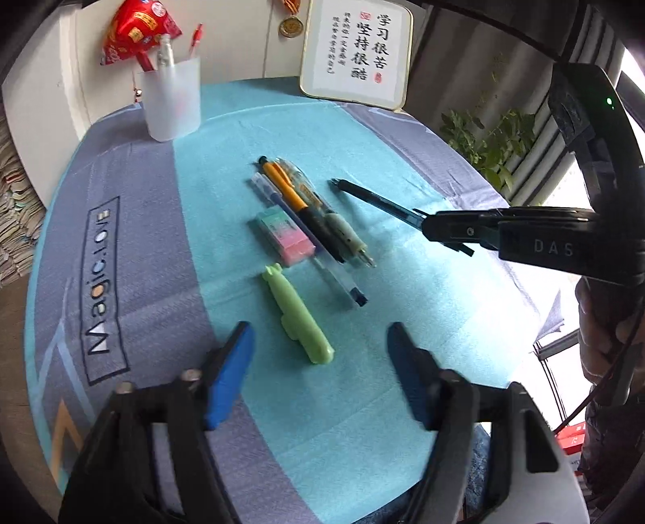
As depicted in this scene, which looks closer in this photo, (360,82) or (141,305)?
(141,305)

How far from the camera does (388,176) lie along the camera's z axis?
246 millimetres

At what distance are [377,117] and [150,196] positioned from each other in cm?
33.7

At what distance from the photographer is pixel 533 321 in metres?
0.18

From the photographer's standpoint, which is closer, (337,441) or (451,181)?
(337,441)

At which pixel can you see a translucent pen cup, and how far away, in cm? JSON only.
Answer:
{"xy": [171, 99], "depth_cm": 18.4}

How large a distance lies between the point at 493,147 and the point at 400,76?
0.41m

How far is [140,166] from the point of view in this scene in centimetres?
19.3

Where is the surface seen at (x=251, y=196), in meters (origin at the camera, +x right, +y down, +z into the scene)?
(-0.060, -0.055, 0.193)

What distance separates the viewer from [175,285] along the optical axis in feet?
0.46

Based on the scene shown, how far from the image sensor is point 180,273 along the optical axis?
0.472ft

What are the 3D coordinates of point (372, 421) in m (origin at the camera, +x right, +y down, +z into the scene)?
(0.027, 0.090, 0.118)

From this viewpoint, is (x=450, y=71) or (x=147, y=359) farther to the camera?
(x=450, y=71)

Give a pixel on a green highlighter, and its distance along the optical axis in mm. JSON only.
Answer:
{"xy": [296, 315], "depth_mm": 136}

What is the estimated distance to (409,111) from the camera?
827 mm

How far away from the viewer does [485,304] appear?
178 millimetres

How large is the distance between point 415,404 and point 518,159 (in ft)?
2.65

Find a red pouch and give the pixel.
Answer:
[136,29]

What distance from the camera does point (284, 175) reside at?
203 millimetres

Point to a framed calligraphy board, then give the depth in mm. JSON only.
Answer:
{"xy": [357, 51], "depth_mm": 303}

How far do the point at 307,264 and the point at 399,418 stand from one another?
116 millimetres

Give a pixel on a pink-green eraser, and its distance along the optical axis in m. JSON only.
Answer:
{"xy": [285, 236], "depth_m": 0.163}
